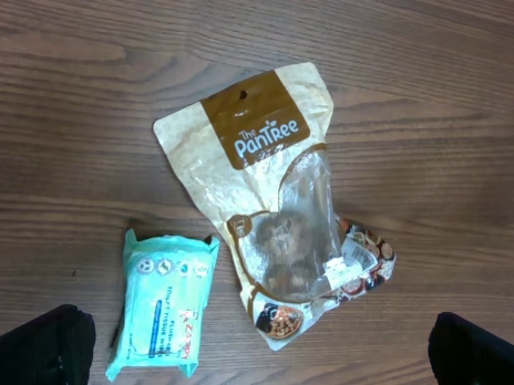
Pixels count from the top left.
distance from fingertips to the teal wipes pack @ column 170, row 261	8.3in
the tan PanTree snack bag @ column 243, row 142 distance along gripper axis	8.1in
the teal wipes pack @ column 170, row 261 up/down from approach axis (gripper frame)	4.0in down
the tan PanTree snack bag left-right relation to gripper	left
